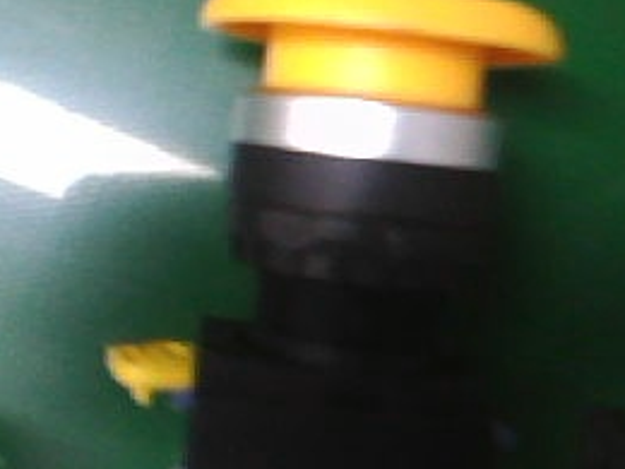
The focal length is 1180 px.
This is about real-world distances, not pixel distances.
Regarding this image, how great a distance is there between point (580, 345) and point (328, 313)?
0.145 feet

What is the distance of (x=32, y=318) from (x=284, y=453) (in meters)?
0.043

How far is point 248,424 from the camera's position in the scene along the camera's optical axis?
0.391ft

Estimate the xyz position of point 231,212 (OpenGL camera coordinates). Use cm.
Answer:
(-0.9, 0.2, -12.9)

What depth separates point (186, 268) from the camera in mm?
147

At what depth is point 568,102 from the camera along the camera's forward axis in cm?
15.1

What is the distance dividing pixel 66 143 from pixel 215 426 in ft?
0.151

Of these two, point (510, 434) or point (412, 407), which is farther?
point (510, 434)

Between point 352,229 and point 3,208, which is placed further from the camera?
point 3,208

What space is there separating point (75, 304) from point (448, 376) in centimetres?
5.0

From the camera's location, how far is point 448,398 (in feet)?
0.398

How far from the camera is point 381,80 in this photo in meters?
0.120

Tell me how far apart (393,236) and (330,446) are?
22 millimetres

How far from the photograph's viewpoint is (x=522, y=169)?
0.151 m

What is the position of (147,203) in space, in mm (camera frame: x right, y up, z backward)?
(-21, 4, -147)

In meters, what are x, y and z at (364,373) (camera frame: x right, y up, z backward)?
(0.005, -0.014, -0.121)

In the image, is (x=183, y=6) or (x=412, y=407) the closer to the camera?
(x=412, y=407)

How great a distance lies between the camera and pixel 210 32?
14.8cm

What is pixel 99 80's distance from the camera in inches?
5.77

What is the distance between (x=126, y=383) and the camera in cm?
14.4
